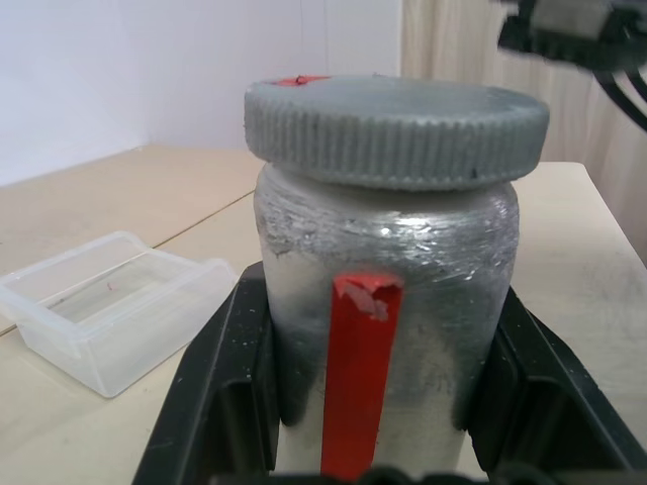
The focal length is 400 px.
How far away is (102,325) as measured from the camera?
191 millimetres

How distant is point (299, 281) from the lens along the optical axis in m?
0.06

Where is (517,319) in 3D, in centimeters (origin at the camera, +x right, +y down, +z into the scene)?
(3.3, 1.3, 7.0)

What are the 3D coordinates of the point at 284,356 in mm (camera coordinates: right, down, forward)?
(-7, 20, 69)

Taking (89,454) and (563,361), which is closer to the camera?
(563,361)

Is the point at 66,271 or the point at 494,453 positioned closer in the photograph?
the point at 494,453

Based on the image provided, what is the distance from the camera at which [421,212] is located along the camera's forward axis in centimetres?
5.6

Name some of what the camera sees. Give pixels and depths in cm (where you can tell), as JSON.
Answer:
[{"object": "jar", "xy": [404, 273], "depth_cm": 5.6}, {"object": "box", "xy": [111, 308]}, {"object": "ribbed grey lid", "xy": [393, 125]}]

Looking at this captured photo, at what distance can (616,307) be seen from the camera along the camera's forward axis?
0.816ft

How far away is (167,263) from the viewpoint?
0.30 m

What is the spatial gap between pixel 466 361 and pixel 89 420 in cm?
19.4

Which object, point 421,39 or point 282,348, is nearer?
point 282,348

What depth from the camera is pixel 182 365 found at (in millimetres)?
62

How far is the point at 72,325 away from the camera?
0.19 m

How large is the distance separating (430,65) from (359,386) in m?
0.92

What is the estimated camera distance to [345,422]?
2.59 inches

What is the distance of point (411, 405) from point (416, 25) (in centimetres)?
93.2

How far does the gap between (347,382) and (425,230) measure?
0.087ft
